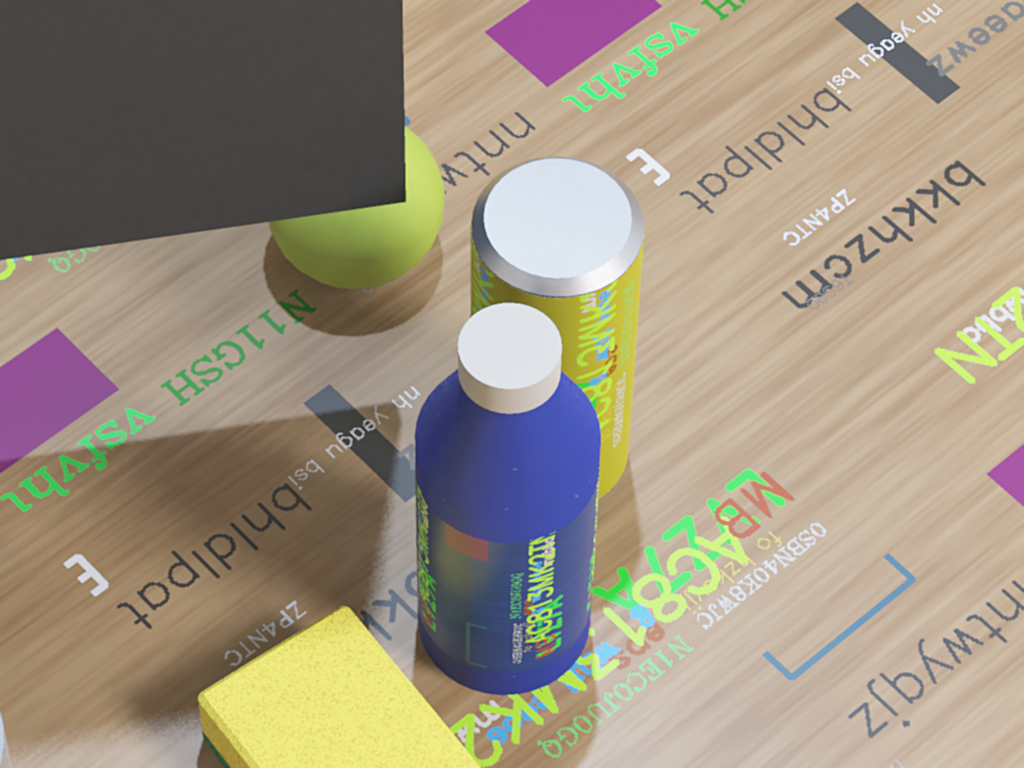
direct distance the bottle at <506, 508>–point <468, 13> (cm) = 30.2
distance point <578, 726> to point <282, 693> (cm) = 9.8
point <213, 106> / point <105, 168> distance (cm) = 4.2
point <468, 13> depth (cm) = 136.6
